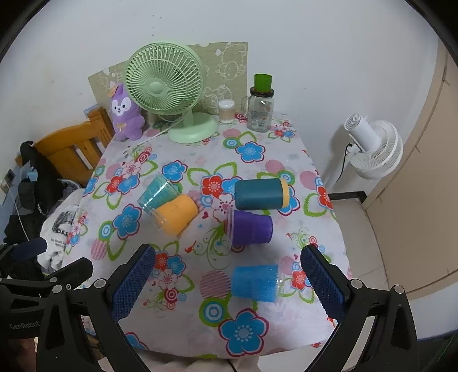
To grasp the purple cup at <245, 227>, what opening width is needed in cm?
5.6 cm
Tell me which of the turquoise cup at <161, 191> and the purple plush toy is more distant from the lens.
The purple plush toy
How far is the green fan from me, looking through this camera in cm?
30.5 cm
